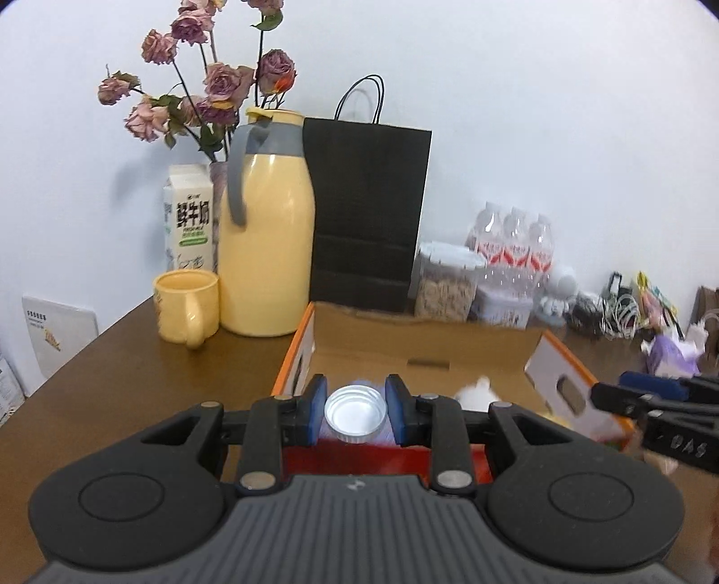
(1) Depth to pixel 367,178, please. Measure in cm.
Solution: 52.4 centimetres.
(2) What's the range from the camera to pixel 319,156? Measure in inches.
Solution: 20.4 inches.
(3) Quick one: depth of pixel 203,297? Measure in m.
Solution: 0.406 metres.
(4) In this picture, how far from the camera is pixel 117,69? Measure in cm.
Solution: 51.0 centimetres.
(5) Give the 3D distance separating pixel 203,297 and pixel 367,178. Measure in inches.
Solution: 12.4 inches.
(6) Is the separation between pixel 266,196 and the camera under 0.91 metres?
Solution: Yep.
